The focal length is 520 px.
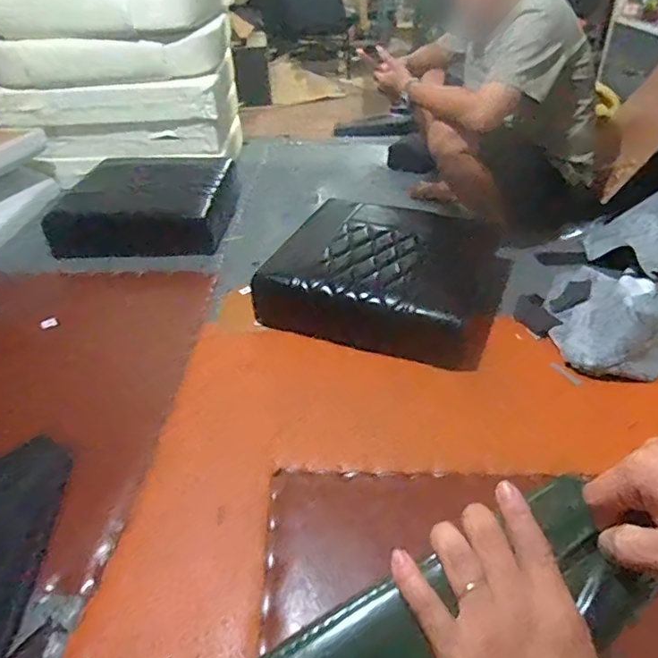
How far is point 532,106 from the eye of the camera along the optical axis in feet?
4.226

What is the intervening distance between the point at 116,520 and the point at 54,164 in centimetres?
158.6

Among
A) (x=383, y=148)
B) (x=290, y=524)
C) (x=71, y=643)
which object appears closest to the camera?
(x=71, y=643)

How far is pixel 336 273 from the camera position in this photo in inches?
46.62

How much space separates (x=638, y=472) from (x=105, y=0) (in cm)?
208.6

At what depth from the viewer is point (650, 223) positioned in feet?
4.440

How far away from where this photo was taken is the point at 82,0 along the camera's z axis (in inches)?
68.40

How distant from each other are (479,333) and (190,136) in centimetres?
136.4

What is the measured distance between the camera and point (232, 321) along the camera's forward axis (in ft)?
4.278

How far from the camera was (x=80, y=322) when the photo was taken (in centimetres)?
135.9

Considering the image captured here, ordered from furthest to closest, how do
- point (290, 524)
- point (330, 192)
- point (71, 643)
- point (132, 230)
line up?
point (330, 192), point (132, 230), point (290, 524), point (71, 643)

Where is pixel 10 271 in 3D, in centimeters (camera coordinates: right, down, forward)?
(-91.9, -16.6, 150.1)

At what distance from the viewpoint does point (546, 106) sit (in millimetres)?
1299

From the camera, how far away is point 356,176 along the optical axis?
2.023 metres

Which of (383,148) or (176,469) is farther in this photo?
(383,148)

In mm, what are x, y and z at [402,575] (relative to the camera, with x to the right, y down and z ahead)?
(45, 150, 317)

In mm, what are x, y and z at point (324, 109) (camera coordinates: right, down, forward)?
(-26, -1162, 2741)

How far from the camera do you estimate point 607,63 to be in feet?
5.982

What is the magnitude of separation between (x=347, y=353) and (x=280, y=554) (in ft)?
1.656

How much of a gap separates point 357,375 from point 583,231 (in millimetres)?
829

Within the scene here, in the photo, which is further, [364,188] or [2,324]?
[364,188]

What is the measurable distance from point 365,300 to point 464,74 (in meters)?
0.858

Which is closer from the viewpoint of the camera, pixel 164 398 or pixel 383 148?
pixel 164 398
